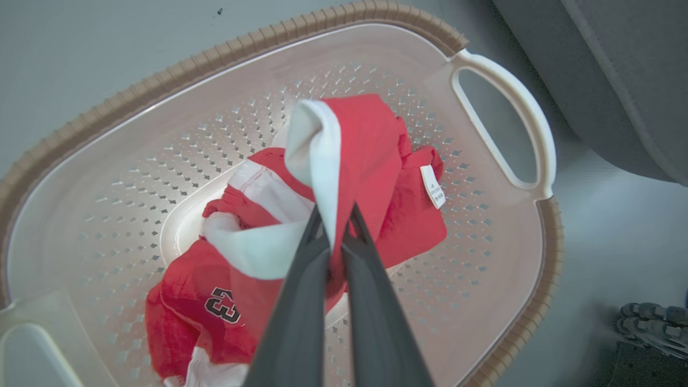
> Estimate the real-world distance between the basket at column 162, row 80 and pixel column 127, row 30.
25.6 centimetres
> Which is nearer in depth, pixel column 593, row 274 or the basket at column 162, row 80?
The basket at column 162, row 80
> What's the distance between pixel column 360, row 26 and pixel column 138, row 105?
13.6 centimetres
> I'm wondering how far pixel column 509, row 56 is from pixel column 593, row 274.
34.7 centimetres
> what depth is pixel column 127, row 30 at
28.8 centimetres
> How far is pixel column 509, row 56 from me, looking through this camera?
38.3 centimetres
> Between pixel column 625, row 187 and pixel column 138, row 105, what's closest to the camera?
Pixel column 138, row 105
